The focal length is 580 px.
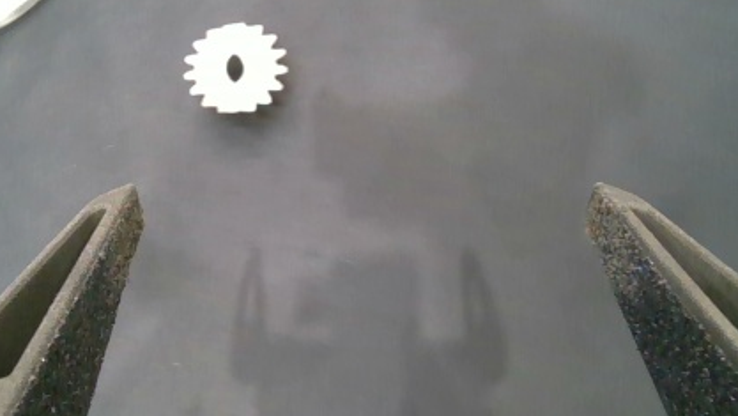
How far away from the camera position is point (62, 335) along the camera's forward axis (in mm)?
82

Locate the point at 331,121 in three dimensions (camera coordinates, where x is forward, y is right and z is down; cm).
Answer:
(28.6, -1.9, -4.3)

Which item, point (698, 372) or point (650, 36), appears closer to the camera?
point (698, 372)

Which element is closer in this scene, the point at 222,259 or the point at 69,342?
the point at 69,342

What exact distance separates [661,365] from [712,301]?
0.014m

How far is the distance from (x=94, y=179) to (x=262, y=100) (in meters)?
0.100

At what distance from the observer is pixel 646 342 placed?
0.108 metres

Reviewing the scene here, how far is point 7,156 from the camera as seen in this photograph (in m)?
0.283

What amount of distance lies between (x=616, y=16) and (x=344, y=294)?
186 millimetres

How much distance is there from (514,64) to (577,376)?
15.2cm

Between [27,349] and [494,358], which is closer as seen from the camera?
[27,349]

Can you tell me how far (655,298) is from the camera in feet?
0.343

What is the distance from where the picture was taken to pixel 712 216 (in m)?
0.285

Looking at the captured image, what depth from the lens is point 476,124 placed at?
0.286m

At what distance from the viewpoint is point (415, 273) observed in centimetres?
28.3

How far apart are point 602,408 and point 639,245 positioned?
0.657ft

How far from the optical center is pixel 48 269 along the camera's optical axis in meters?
0.092

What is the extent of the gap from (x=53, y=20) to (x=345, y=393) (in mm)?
244

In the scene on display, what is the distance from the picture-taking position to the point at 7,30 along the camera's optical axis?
28.7 centimetres

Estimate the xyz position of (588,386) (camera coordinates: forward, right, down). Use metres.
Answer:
(0.280, 0.103, 0.085)

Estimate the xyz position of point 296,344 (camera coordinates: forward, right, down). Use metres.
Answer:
(0.280, -0.036, 0.068)
